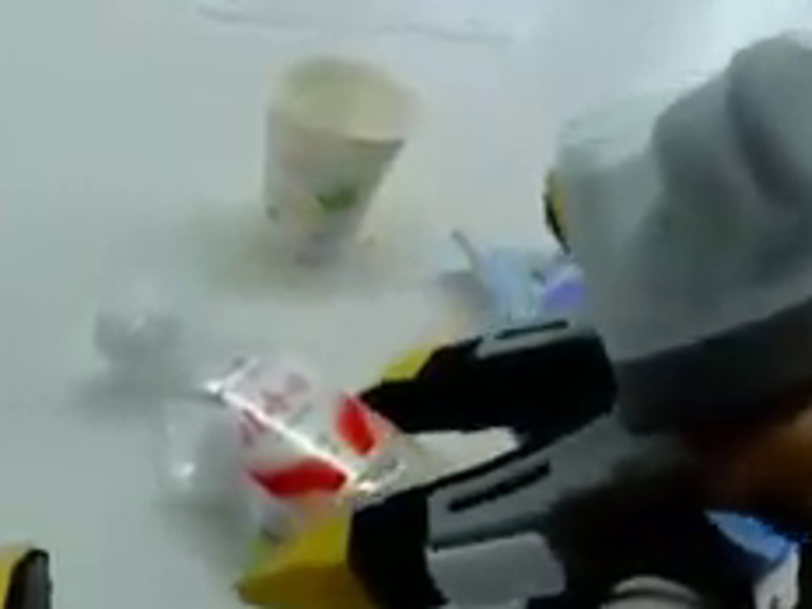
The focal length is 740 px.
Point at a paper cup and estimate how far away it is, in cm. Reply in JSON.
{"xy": [344, 148], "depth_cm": 32.3}
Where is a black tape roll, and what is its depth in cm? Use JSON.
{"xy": [712, 575], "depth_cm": 28.4}
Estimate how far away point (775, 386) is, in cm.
15.3
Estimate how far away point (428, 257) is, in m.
0.404
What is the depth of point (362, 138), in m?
0.323
